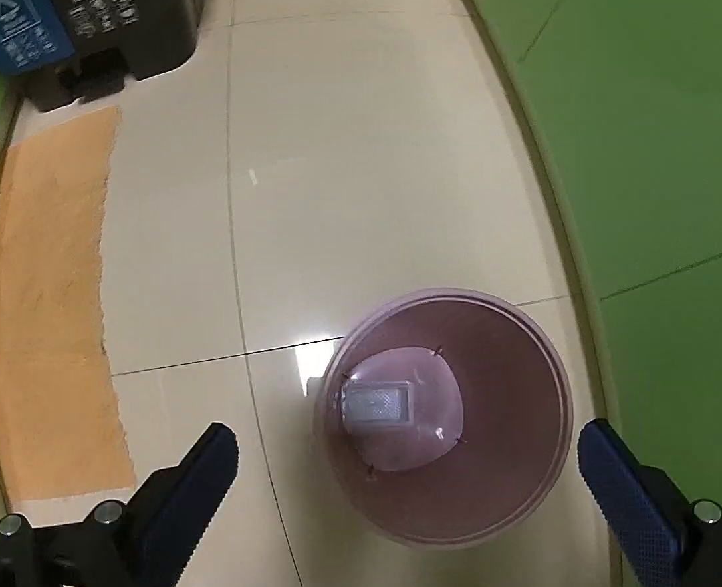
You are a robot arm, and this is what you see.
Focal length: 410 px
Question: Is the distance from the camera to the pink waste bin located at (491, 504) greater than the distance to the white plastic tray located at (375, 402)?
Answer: No

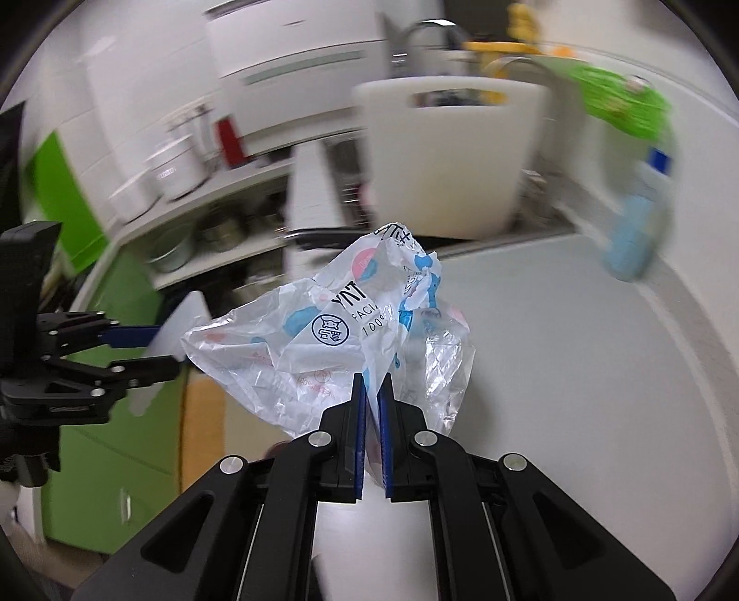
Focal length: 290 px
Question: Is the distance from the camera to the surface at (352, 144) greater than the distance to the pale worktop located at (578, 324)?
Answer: Yes

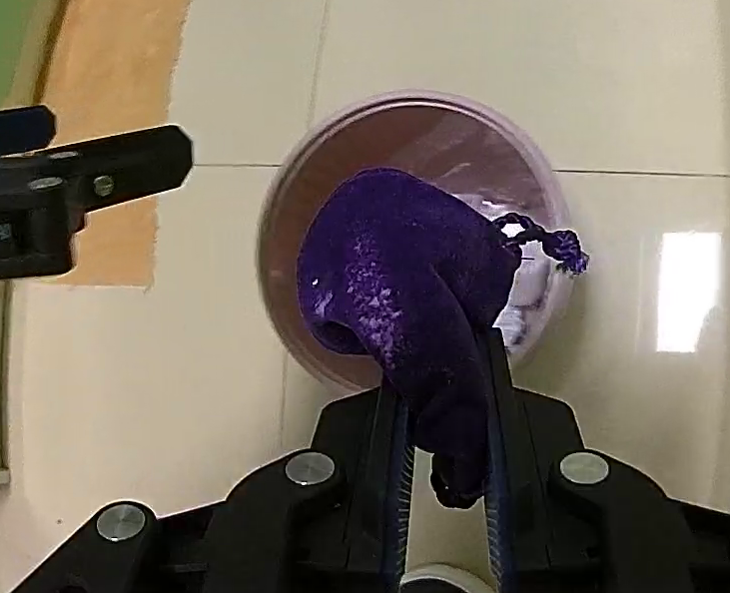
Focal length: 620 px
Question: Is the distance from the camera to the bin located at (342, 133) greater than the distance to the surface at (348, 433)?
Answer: Yes

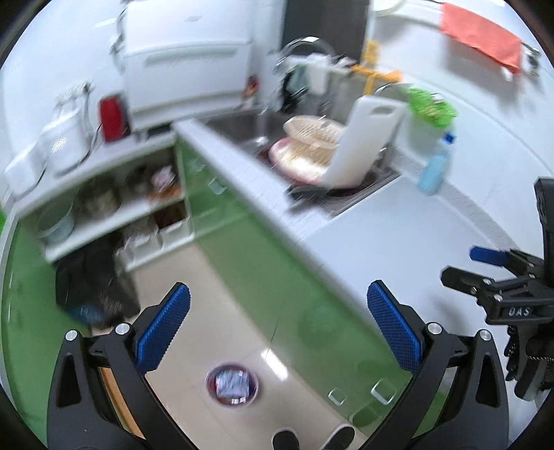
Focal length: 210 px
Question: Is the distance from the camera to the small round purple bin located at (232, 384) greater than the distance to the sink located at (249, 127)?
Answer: No

